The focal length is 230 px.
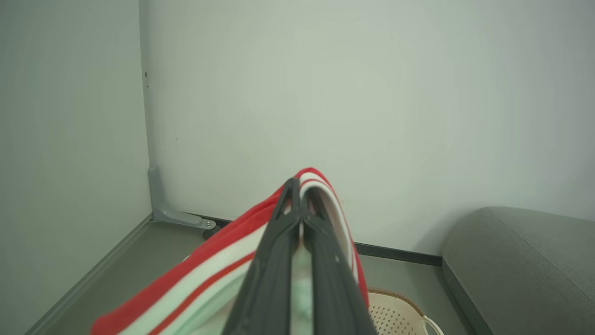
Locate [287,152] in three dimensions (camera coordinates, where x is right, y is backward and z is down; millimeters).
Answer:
(-31, -688, -76)

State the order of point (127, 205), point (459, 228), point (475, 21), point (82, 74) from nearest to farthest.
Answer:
1. point (82, 74)
2. point (475, 21)
3. point (127, 205)
4. point (459, 228)

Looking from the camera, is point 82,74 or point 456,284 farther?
point 456,284

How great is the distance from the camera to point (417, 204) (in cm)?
74.5

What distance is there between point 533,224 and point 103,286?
114.5 centimetres

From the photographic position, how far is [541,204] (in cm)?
70.8

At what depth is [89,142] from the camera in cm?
45.8

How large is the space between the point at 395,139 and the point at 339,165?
0.180 metres

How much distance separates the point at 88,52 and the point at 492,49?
0.915m

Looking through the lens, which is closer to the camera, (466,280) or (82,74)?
(82,74)

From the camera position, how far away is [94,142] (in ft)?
1.534

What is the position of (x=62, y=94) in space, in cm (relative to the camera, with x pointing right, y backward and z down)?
(-42.7, -38.2, -15.0)

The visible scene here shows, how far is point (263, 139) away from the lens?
0.675m

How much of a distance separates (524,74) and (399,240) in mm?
608

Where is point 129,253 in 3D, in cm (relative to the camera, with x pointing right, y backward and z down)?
(-51.0, -65.8, 23.0)

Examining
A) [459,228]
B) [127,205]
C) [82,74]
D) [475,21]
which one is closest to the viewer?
[82,74]

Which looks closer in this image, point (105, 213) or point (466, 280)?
point (105, 213)

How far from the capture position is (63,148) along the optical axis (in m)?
0.403

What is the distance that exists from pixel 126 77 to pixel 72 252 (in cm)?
41.7

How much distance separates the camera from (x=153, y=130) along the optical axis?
2.195ft

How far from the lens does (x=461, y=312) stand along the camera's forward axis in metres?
0.685

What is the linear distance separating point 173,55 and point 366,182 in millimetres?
664

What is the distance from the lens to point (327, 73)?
590 millimetres
